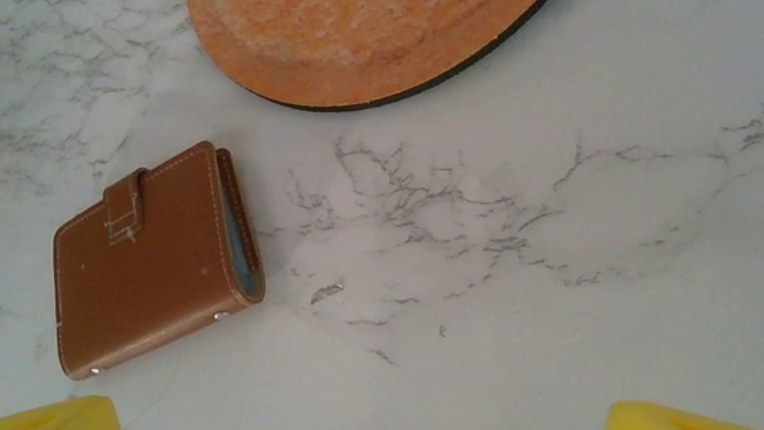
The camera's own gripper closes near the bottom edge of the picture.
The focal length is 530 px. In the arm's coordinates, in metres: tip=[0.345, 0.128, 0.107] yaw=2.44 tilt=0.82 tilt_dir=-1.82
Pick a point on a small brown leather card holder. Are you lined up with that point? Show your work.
Small brown leather card holder: at (158, 260)
Going straight down, the gripper lands at: (484, 404)
Error right in the picture: about -0.126 m
Error up in the picture: about 0.055 m
Picture right, in the arm's axes = (cos(yaw), sin(yaw)) = (cos(2.44), sin(2.44)) = (-0.764, 0.645)
Picture up, in the arm's axes = (-sin(yaw), cos(yaw)) = (-0.645, -0.764)
Move = error right * picture right + error up * picture up = -0.126 * (-0.764, 0.645) + 0.055 * (-0.645, -0.764) = (0.061, -0.123) m
Target = tip + move = (0.345, 0.128) + (0.061, -0.123) = (0.406, 0.005) m
Distance to move = sqrt(0.061^2 + (-0.123)^2) = 0.137 m
Lined up (within 0.02 m)? 0.137 >= 0.02, so no
